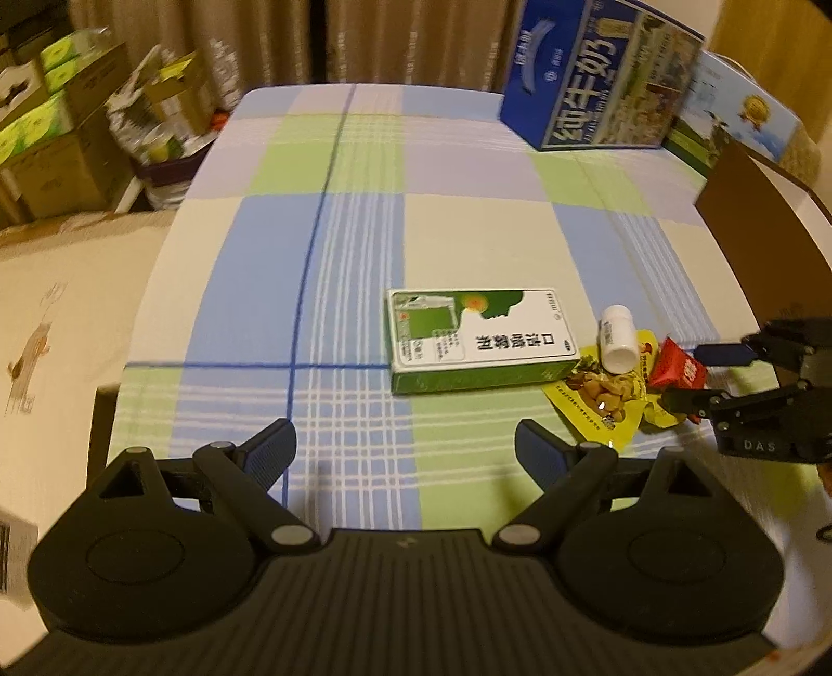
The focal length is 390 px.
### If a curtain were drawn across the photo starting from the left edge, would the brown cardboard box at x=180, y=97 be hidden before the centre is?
yes

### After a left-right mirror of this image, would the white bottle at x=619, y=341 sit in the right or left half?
left

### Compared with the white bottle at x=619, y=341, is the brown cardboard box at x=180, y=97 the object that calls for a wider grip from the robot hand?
yes

